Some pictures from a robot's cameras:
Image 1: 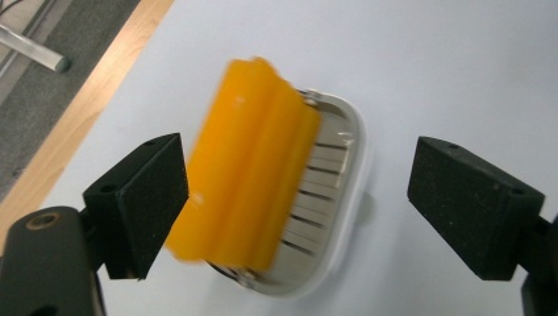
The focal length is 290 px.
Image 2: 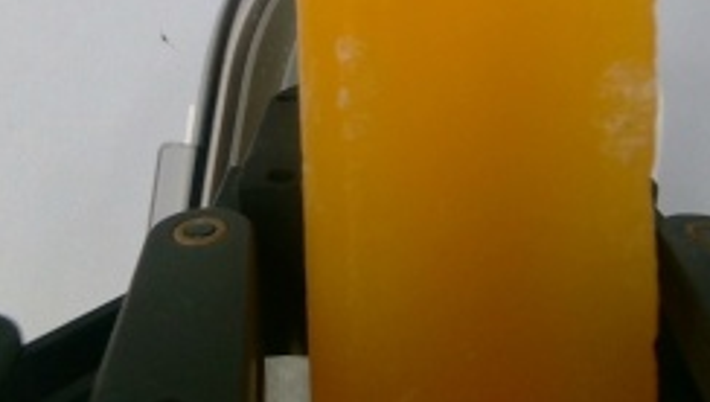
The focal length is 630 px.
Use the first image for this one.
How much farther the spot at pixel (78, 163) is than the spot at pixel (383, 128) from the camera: 38 mm.
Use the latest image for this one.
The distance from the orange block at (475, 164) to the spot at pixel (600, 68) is 17 mm.
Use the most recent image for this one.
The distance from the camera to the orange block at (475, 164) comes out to 67 mm.
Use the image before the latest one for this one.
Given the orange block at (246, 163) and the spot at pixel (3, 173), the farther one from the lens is the spot at pixel (3, 173).
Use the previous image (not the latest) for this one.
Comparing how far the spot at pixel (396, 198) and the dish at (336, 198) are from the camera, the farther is the spot at pixel (396, 198).
